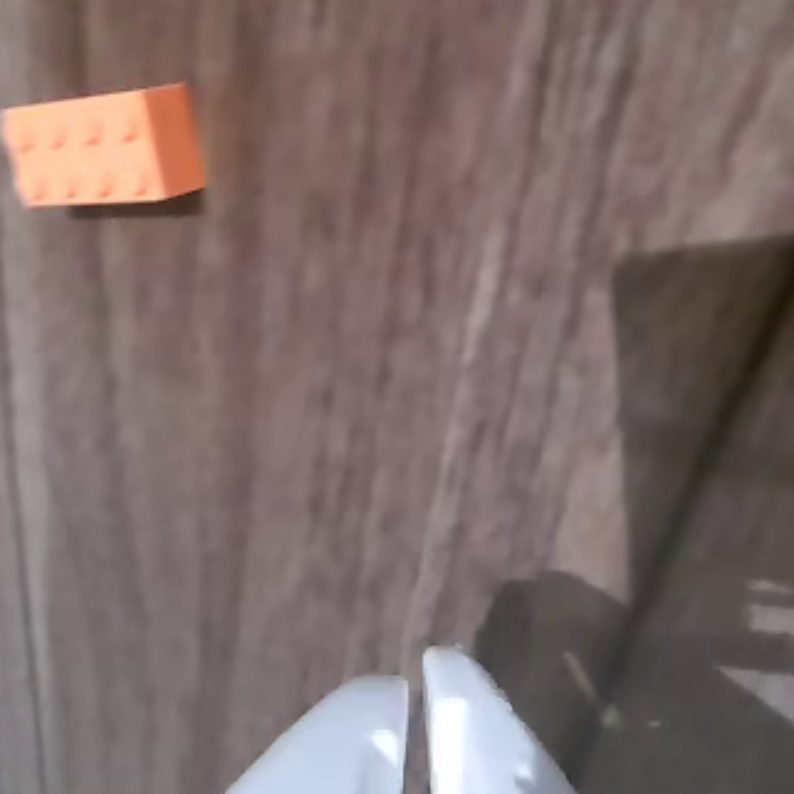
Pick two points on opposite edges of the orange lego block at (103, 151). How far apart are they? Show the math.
True size: about 1.7 cm
Edges: (96, 98), (110, 203)
Apparent size = sqrt((110 - 96)^2 + (203 - 98)^2) = 106 px
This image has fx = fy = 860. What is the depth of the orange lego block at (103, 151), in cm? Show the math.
Distance from the camera = focal length * true size / apparent size = 860 * 1.7 / 106 = 13.8 cm
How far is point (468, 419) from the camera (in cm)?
13.0
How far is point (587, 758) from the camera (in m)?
0.138
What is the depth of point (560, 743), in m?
0.140
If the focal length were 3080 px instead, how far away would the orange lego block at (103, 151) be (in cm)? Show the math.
Distance from the camera = focal length * true size / apparent size = 3080 * 1.7 / 106 = 49.4 cm
